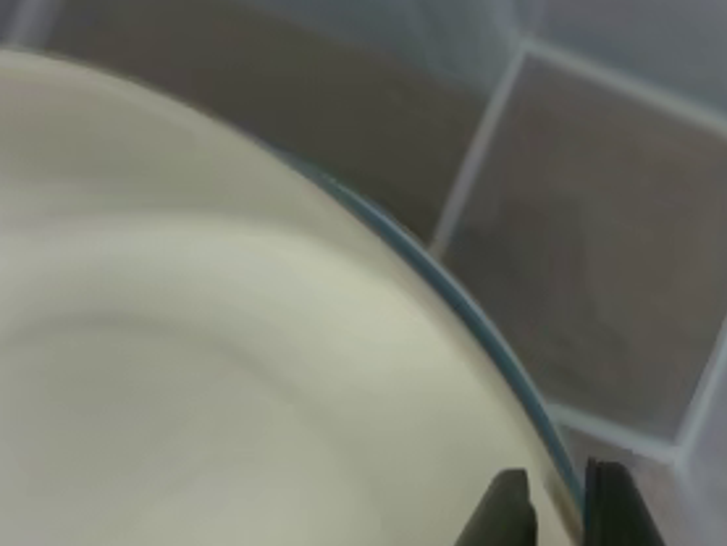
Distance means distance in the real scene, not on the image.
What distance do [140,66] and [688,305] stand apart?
0.448 feet

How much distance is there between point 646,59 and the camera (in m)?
0.185

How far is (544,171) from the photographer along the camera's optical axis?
190 millimetres

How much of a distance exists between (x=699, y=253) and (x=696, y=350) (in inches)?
0.88

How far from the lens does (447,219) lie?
194 millimetres

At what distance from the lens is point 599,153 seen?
0.614 ft

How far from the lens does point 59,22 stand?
20.8 centimetres

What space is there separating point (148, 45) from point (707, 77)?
0.422ft

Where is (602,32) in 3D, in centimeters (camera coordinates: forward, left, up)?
(18.6, -5.5, 5.5)

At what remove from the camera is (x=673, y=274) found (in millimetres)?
185

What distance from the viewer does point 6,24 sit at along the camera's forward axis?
8.27 inches

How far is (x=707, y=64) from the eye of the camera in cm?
18.3

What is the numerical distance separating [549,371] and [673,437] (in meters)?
0.032

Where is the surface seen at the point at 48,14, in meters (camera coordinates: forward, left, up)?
(0.208, 0.070, 0.060)

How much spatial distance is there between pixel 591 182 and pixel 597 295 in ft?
0.085

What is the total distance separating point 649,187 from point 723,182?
1.7cm

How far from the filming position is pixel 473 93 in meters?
0.192

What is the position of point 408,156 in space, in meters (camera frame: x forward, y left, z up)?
(0.196, -0.011, 0.027)
